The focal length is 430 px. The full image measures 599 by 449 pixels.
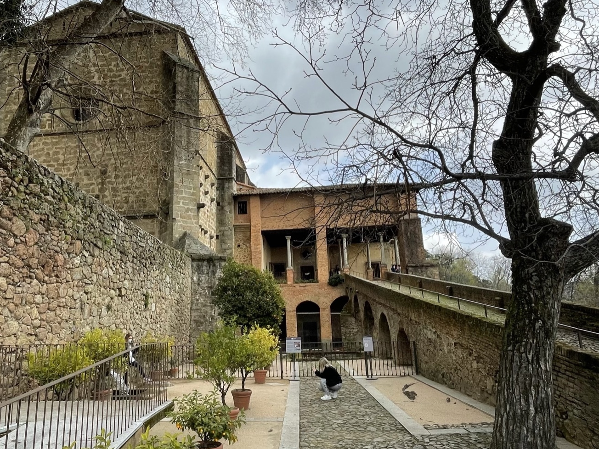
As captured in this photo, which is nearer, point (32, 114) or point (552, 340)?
point (552, 340)

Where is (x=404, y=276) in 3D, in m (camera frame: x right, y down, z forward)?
(5.61, 2.86, 24.30)

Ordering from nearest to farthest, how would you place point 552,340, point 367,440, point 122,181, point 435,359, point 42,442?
point 42,442
point 552,340
point 367,440
point 435,359
point 122,181

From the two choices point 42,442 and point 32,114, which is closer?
point 42,442

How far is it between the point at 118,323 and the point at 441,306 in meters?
8.89

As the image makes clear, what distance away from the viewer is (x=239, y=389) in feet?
29.6

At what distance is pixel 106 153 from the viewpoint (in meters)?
15.8

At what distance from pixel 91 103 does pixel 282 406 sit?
661 centimetres

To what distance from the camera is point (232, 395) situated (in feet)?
26.8

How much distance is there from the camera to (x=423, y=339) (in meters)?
14.3

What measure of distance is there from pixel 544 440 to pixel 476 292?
1098cm

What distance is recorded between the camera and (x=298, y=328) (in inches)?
1166

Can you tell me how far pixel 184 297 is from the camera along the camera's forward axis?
49.9ft

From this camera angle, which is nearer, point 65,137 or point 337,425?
point 337,425

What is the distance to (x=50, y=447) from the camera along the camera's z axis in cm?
342

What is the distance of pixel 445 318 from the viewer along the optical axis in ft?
40.5

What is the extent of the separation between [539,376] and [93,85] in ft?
24.2

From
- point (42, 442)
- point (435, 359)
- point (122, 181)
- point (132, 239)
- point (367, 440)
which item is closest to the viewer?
point (42, 442)

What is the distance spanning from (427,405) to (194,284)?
383 inches

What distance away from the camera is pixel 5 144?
5591 millimetres

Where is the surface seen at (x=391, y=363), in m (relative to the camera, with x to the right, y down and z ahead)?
(3.68, 5.81, 18.29)

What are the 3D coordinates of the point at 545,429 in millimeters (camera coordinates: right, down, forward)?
(2910, 2478, 5502)

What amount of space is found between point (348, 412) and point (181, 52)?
15667mm
